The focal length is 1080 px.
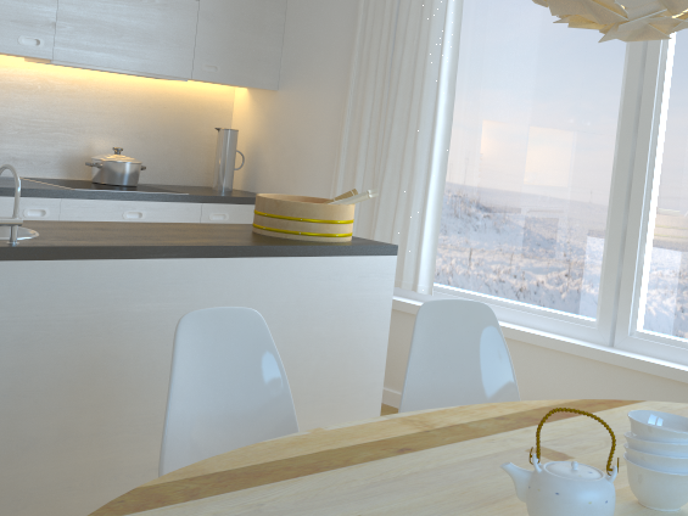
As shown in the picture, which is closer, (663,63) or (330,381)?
(330,381)

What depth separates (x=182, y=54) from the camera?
5678mm

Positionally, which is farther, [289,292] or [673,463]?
[289,292]

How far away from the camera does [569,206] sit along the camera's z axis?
4.86 m

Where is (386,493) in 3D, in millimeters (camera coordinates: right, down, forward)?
(78, 416, 1952)

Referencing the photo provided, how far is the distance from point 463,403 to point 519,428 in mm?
706

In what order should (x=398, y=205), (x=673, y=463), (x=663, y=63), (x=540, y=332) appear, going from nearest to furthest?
(x=673, y=463) < (x=663, y=63) < (x=540, y=332) < (x=398, y=205)

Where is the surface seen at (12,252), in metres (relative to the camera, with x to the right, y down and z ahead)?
(-0.90, -0.02, 3.03)

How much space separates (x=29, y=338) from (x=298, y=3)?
342 centimetres

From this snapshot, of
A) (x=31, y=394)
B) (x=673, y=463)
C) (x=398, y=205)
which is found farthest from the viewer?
(x=398, y=205)

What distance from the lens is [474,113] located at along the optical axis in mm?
5253

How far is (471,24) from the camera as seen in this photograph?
207 inches

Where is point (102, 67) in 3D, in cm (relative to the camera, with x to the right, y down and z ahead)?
(-119, -95, 540)

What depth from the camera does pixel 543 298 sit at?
4973 mm

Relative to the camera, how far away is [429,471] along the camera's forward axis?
6.89 ft

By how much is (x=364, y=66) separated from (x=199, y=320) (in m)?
3.20

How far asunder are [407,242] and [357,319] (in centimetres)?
135

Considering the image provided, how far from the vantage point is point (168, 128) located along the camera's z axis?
20.2ft

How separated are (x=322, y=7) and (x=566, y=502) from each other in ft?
14.9

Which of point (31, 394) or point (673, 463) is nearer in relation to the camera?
point (673, 463)

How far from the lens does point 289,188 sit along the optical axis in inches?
240

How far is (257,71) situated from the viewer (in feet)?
19.8

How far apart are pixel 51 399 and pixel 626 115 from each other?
8.86 ft
